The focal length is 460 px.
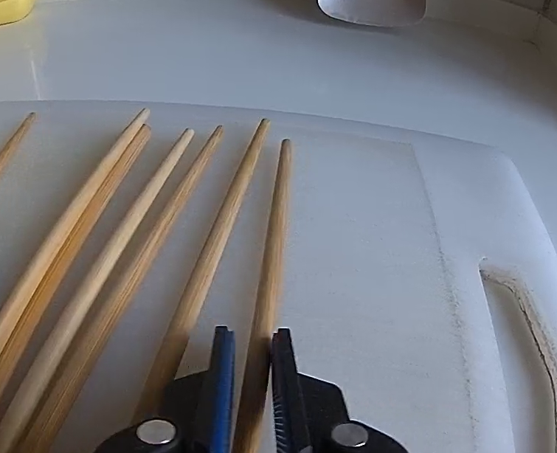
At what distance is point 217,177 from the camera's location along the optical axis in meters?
0.184

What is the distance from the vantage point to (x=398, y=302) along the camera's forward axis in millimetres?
150

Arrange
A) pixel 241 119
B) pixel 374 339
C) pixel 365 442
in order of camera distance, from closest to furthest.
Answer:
pixel 365 442
pixel 374 339
pixel 241 119

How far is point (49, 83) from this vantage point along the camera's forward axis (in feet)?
0.854

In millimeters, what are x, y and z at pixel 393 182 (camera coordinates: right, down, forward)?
(51, -19, 196)

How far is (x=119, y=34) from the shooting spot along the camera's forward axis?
0.325 metres

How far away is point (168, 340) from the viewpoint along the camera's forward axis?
0.420 ft

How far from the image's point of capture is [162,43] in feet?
1.016

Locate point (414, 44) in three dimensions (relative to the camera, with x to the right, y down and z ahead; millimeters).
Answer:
(117, -155, 353)

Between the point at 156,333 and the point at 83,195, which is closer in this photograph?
the point at 156,333

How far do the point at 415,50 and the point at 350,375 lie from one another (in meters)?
0.300

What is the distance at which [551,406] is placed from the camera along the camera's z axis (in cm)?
12.6

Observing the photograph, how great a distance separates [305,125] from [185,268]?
0.350 feet

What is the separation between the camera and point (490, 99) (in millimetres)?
297

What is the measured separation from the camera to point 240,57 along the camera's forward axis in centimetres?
29.8

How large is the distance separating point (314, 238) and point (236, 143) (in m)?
0.064

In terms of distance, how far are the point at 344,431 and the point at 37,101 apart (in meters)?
0.239

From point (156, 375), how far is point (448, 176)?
0.157 meters

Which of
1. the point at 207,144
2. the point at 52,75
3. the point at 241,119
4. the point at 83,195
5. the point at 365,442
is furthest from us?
the point at 52,75

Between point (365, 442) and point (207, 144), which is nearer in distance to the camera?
point (365, 442)

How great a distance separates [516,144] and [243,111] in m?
0.171

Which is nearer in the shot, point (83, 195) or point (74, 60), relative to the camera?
point (83, 195)

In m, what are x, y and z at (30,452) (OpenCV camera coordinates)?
(-0.064, 0.059, 0.095)
